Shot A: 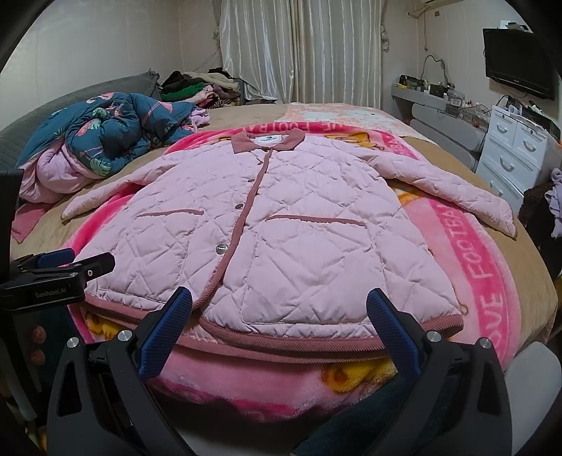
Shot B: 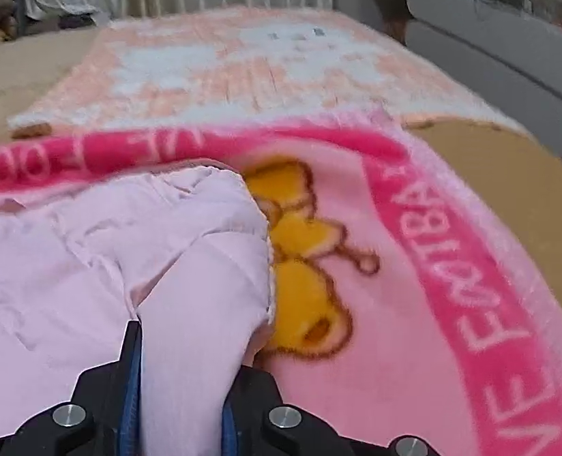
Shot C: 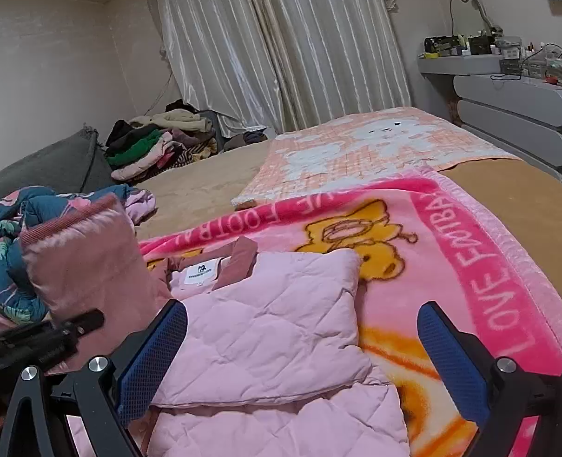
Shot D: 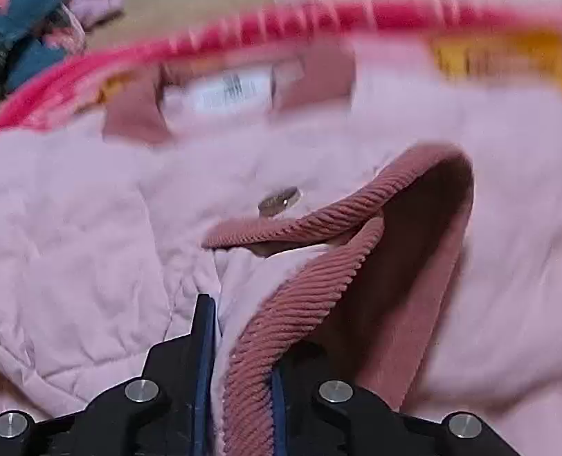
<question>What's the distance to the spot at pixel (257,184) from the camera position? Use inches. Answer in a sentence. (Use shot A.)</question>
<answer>Measured from the camera, the spot at pixel (257,184) is 15.1 in away.</answer>
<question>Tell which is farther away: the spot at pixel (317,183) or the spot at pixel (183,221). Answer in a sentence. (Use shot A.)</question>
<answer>Of the spot at pixel (317,183) and the spot at pixel (183,221), the one farther from the camera is the spot at pixel (317,183).</answer>
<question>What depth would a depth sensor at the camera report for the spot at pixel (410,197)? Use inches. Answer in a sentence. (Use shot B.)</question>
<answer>The spot at pixel (410,197) has a depth from the camera of 14.3 in.</answer>
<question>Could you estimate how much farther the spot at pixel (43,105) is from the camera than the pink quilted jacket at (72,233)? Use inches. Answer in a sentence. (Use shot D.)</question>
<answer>With the pink quilted jacket at (72,233) set to zero depth, the spot at pixel (43,105) sits at 12.5 in.</answer>
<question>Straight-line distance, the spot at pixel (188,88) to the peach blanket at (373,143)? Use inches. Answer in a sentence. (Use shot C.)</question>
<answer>The vector from the spot at pixel (188,88) to the peach blanket at (373,143) has a length of 86.3 in.</answer>
